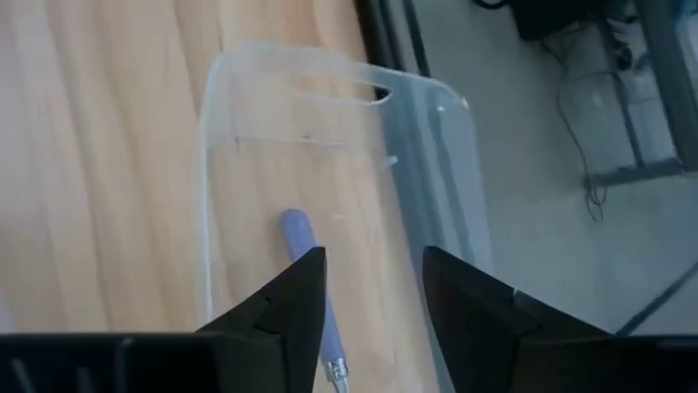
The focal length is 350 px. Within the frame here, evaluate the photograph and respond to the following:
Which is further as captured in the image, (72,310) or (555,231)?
(555,231)

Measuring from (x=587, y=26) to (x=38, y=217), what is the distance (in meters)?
2.701

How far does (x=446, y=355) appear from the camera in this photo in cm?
9.1

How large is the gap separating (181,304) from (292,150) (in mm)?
108

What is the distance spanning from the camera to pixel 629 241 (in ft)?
7.604

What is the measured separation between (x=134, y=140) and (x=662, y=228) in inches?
138.11

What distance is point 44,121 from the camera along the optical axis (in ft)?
0.525

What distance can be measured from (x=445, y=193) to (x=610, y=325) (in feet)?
7.985

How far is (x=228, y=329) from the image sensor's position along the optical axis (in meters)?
0.059

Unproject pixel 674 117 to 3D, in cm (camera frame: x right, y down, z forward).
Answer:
(170.4, -43.0, 182.3)

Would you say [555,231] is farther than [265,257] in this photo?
Yes

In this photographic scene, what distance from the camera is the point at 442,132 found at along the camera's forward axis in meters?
0.207

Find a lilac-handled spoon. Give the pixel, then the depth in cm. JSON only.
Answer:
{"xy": [300, 235], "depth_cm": 21.8}

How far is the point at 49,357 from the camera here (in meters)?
0.035

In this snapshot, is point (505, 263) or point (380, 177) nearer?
point (380, 177)

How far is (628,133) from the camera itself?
88.78 inches

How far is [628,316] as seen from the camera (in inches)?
85.02

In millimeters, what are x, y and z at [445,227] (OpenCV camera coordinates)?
(66, 18, 238)
